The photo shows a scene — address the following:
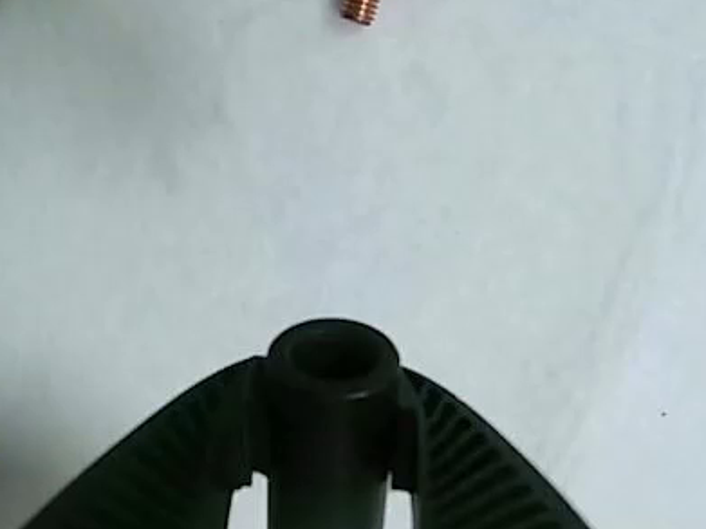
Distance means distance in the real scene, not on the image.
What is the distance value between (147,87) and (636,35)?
0.130 m

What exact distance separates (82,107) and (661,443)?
185mm

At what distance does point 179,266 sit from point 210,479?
11.7cm

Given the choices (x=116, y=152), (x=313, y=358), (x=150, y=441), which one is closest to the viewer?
(x=150, y=441)

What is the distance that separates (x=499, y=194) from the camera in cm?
22.2

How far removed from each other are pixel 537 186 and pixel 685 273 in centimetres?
5.0

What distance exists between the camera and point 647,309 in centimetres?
23.0

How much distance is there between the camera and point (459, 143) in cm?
21.9

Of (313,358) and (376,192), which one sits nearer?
(313,358)

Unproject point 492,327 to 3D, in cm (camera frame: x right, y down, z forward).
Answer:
(3.9, 1.8, 22.7)

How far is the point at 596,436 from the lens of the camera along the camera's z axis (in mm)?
234

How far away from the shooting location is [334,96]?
0.214m

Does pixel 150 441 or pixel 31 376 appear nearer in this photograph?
pixel 150 441

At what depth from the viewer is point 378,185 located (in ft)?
0.717

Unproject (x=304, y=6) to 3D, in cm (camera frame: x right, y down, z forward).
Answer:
(-1.3, -6.6, 21.0)

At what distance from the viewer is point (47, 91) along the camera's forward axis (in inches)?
8.19

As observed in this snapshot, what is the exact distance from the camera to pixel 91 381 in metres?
0.220

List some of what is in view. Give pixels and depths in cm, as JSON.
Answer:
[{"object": "black sleeve", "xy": [329, 472], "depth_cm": 13.1}]
